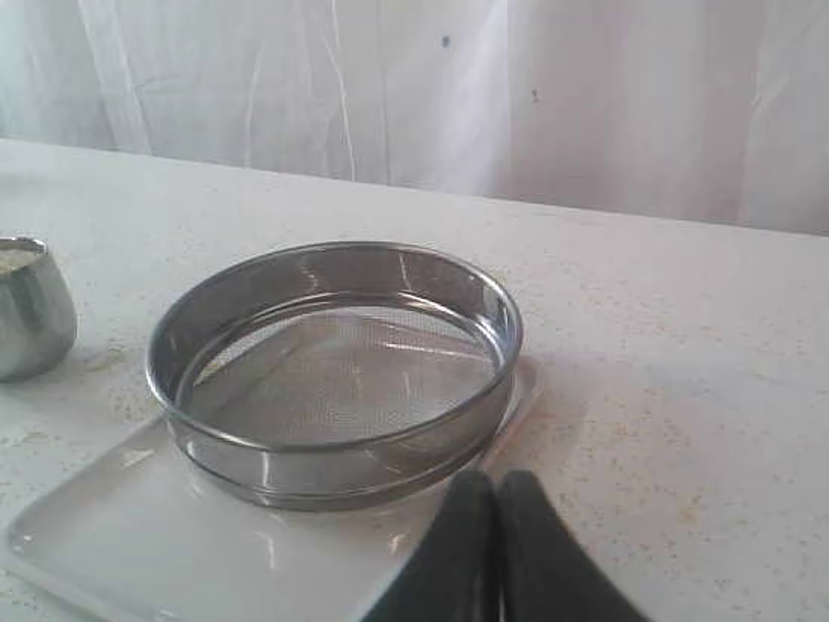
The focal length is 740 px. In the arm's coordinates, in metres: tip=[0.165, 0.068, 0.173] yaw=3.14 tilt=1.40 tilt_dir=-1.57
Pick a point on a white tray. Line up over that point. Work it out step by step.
White tray: at (166, 557)
Spot straight below the gripper: below the picture
Offset right in the picture: about -0.142 m
Offset up in the picture: about 0.161 m
Picture right, in the arm's axes = (cos(yaw), sin(yaw)) = (cos(3.14), sin(3.14)) = (-1.000, 0.002)
Picture up, in the arm's axes = (-sin(yaw), cos(yaw)) = (-0.002, -1.000)
Move = offset right * picture right + offset up * picture up = -0.142 * (-1.000, 0.002) + 0.161 * (-0.002, -1.000) = (0.142, -0.161) m
Target = tip + move = (0.165, 0.068) + (0.142, -0.161) = (0.307, -0.093) m
Distance to move = sqrt(0.142^2 + (-0.161)^2) = 0.215 m
Already lined up (within 0.02 m)? 0.215 >= 0.02, so no
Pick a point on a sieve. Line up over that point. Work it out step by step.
Sieve: at (340, 452)
Spot straight below the gripper: below the picture
Offset right in the picture: about -0.061 m
Offset up in the picture: about 0.177 m
Picture right, in the arm's axes = (cos(yaw), sin(yaw)) = (cos(3.14), sin(3.14)) = (-1.000, 0.002)
Picture up, in the arm's axes = (-sin(yaw), cos(yaw)) = (-0.002, -1.000)
Move = offset right * picture right + offset up * picture up = -0.061 * (-1.000, 0.002) + 0.177 * (-0.002, -1.000) = (0.061, -0.177) m
Target = tip + move = (0.165, 0.068) + (0.061, -0.177) = (0.226, -0.109) m
Distance to move = sqrt(0.061^2 + (-0.177)^2) = 0.187 m
Already lined up (within 0.02 m)? 0.187 >= 0.02, so no
